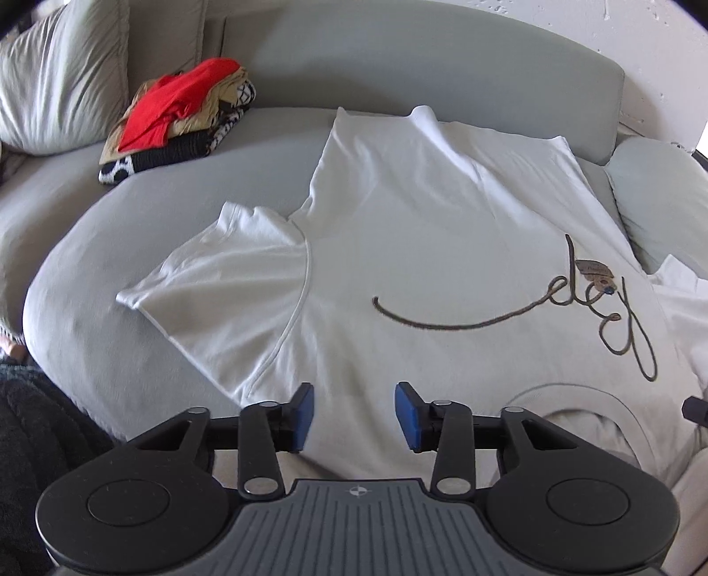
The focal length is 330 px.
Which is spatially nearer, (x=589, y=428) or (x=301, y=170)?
(x=589, y=428)

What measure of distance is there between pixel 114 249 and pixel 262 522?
1.155 feet

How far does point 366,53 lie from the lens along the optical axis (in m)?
0.49

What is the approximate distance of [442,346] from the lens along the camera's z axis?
21.4cm

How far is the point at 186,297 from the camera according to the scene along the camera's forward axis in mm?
213

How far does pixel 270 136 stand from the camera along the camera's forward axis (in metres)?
0.45

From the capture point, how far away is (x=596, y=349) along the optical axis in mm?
213

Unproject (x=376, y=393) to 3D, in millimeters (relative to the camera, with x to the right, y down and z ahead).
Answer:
(10, 49, 191)

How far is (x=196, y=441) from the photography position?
0.239 ft

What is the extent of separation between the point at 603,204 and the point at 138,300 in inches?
23.12

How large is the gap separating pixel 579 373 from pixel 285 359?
20.5 cm

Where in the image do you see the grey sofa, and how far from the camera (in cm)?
[133,213], 32.7 cm

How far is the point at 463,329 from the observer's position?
0.22m

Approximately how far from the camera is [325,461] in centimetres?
16.5

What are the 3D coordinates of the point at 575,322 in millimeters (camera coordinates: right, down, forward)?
(181, 10, 233)

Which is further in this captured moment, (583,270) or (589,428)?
(583,270)

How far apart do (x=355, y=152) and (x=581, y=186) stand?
0.34m

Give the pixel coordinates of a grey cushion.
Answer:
(58, 80)

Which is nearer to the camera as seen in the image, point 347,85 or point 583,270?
point 583,270
